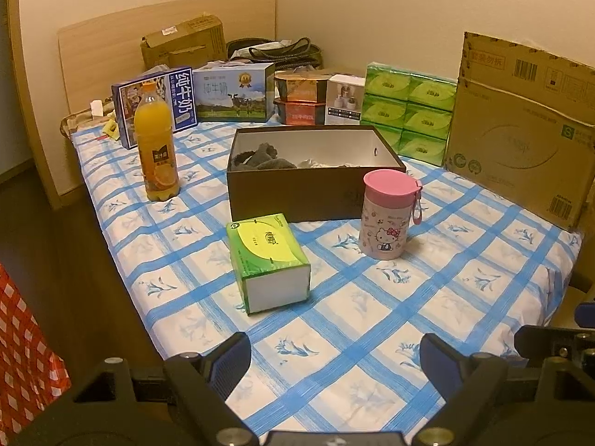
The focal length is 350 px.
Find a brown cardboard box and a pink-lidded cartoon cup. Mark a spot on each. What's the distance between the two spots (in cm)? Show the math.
Brown cardboard box: pixel (530, 114), depth: about 66.1 cm
Pink-lidded cartoon cup: pixel (392, 192), depth: about 53.7 cm
Offset in the image plane: about 42.9 cm
Depth offset = 66.1 - 53.7 = 12.4 cm
Straight-line distance = sqrt(offset in the image plane^2 + depth offset^2) = sqrt(42.9^2 + 12.4^2) = 44.7 cm
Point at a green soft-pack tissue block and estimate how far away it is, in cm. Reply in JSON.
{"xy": [420, 119], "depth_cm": 89.4}
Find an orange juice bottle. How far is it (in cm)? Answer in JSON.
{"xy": [153, 117], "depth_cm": 62.3}
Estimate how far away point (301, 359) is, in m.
0.445
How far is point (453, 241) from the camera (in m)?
0.663
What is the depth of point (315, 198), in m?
0.653
